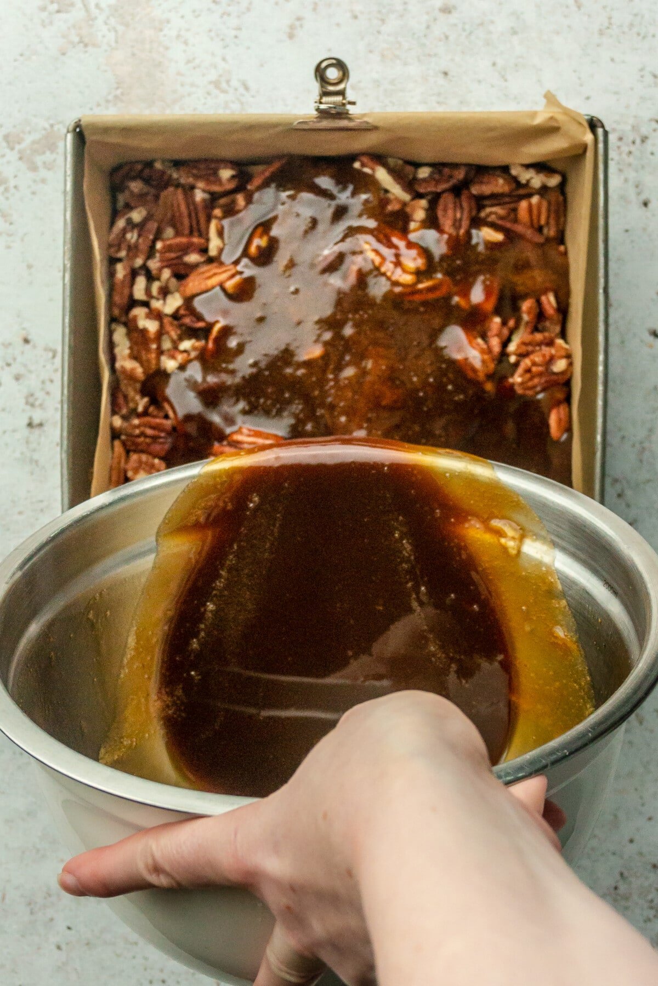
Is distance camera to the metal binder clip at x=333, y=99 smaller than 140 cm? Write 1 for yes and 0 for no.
1
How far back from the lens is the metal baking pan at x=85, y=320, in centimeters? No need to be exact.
approx. 57 cm
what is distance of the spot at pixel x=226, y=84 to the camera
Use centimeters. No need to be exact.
approx. 62 cm
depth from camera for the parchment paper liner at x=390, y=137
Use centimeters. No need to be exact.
approx. 56 cm
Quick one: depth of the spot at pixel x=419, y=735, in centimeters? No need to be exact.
approx. 33 cm
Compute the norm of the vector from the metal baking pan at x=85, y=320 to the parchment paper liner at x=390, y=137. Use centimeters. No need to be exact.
approx. 15 cm
